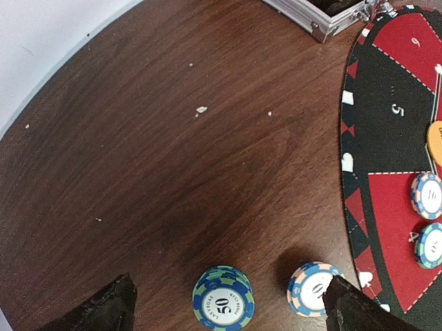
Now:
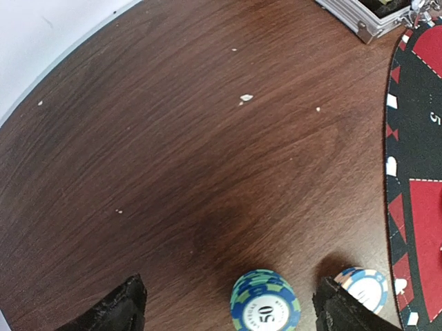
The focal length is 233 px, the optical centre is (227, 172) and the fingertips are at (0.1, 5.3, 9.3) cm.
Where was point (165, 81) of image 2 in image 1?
[131, 100]
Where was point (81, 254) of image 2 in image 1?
[70, 258]
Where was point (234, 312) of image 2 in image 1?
[194, 304]
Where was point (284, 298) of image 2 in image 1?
[237, 291]
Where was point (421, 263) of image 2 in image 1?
[387, 255]
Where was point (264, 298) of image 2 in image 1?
[219, 291]
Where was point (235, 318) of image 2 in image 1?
[195, 309]
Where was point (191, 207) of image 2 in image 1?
[157, 212]
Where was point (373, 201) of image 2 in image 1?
[329, 198]
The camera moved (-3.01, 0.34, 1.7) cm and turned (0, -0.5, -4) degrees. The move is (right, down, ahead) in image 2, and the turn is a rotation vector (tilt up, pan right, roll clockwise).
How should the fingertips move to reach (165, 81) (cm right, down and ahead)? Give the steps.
Same point in image 1: (131, 100)
Lens distortion: too large to triangulate
Estimated depth ≈ 17.5 cm
Right of the camera ≈ -5.1 cm
Down from the camera ≈ -7.4 cm
Offset = (right, down, depth) - fingertips = (-5.1, -7.4, 17.5) - (0.1, 5.3, 9.3) = (-5.2, -12.7, 8.2) cm
Is that point where the fingertips would close? no
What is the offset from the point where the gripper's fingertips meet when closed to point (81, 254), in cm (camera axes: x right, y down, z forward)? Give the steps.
Same point in image 1: (70, 258)
Lens distortion: too large to triangulate
Estimated depth ≈ 15.6 cm
Right of the camera ≈ -11.9 cm
Down from the camera ≈ 6.7 cm
Offset = (right, down, depth) - fingertips = (-11.9, 6.7, 15.6) - (0.1, 5.3, 9.3) = (-12.0, 1.4, 6.3) cm
Is that point where the fingertips would close? no
